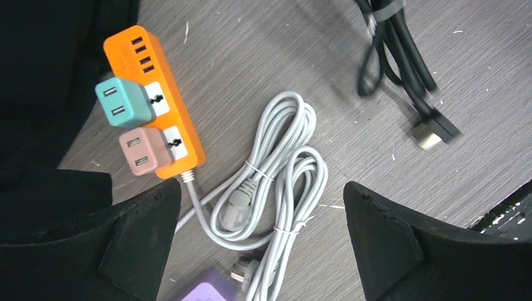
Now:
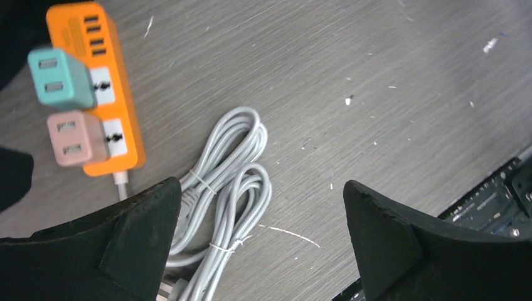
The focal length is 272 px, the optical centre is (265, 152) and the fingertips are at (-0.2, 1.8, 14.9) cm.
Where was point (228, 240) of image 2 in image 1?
[290, 223]
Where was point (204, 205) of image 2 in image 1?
[263, 193]
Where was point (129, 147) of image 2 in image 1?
[188, 148]
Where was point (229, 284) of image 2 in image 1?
[299, 262]
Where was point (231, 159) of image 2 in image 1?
[281, 146]
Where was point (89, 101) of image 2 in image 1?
[148, 115]
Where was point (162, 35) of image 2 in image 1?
[199, 37]
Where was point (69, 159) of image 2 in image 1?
[141, 169]
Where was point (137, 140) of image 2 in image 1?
[195, 141]
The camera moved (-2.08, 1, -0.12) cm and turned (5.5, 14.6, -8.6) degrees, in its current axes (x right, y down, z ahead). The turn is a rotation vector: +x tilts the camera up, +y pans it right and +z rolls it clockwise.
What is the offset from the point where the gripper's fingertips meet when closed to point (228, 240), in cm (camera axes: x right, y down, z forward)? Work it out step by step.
Match in image 1: (290, 223)
Lens distortion: small
Without the rotation = (290, 223) rotated by (-5.5, -14.6, 8.6) degrees = (207, 251)
Shift in x = 207 − 228 = -21 px
Pixels from centre = 207 − 265 = -58 px
Depth = (focal length × move right − pixels from centre × move ahead) / shift = (272 × (-2.08) − (-58) × (-0.12)) / (-21) = (-565.76 − 6.96) / (-21) = -572.72 / (-21) = 27.3 cm
Right of the camera = (x − centre x) × depth / focal length = (228 − 265) × 27.3 / 272 = -3.7 cm
Down from the camera = (y − centre y) × depth / focal length = (240 − 152) × 27.3 / 272 = 8.8 cm
From the fingertips = (right, down, depth) − fingertips = (-3.7, 8.8, 27.3) − (-0.2, 1.8, 14.9) = (-3.5, 7.0, 12.4) cm
Between the fingers? no
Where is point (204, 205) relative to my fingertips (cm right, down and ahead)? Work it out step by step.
Match in image 1: (263, 193)
Lens distortion: small
Without the rotation = (263, 193) rotated by (-5.5, -14.6, 8.6) degrees = (183, 216)
Shift in x = 183 − 204 = -21 px
Pixels from centre = 183 − 265 = -82 px
Depth = (focal length × move right − pixels from centre × move ahead) / shift = (272 × (-2.08) − (-82) × (-0.12)) / (-21) = (-565.76 − 9.84) / (-21) = -575.6 / (-21) = 27.4 cm
Right of the camera = (x − centre x) × depth / focal length = (204 − 265) × 27.4 / 272 = -6.1 cm
Down from the camera = (y − centre y) × depth / focal length = (205 − 152) × 27.4 / 272 = 5.3 cm
From the fingertips = (right, down, depth) − fingertips = (-6.1, 5.3, 27.4) − (-0.2, 1.8, 14.9) = (-5.9, 3.5, 12.5) cm
Between the fingers? no
